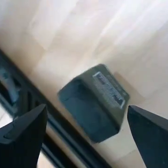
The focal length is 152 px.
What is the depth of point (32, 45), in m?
0.23
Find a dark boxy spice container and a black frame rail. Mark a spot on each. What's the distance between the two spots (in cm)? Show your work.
Dark boxy spice container: pixel (95, 108), depth ≈ 12.2 cm
Black frame rail: pixel (8, 80), depth ≈ 23.7 cm
Offset across the image ≈ 12.1 cm
Depth offset = 23.7 − 12.2 = 11.5 cm
Distance = √(offset across the image² + depth offset²) = √(12.1² + 11.5²) = 16.7 cm
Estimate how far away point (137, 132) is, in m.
0.09
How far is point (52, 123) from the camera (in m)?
0.23
